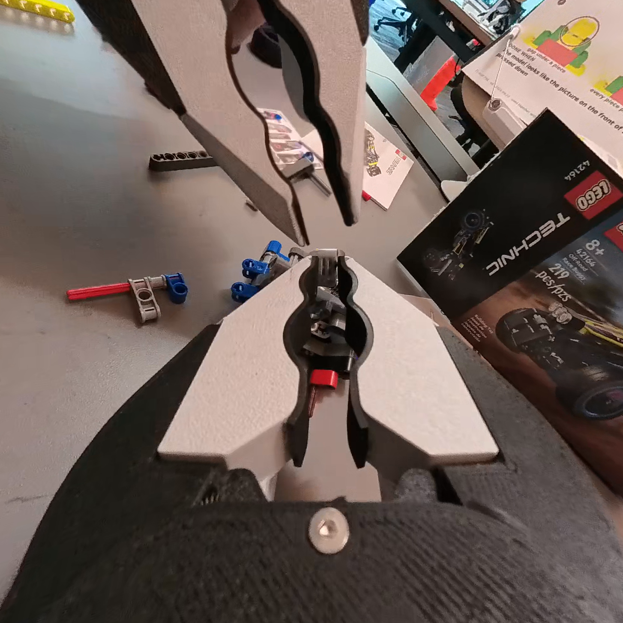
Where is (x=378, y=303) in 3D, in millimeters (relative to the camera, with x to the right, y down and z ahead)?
(20, -3, 102)

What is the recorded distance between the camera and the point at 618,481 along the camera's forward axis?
0.252 metres

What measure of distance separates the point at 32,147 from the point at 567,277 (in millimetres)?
315

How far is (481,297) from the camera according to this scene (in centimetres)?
24.8

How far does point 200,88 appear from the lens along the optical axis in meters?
0.109

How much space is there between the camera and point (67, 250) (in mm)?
166

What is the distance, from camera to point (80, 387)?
0.464 ft

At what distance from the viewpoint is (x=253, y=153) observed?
4.75 inches

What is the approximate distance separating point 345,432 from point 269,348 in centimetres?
11.4

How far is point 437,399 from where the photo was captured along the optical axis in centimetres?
7.4

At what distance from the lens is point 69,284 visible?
158mm

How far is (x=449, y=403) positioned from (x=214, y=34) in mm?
125

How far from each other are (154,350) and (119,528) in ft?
0.372

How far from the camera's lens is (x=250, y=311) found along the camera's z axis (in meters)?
0.101

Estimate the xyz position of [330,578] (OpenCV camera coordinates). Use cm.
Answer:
(0.3, 3.5, 4.7)

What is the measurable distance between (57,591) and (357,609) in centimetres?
4.0

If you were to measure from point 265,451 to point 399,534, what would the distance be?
2.9 centimetres

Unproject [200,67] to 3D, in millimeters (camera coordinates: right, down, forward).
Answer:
(-35, -77, 106)
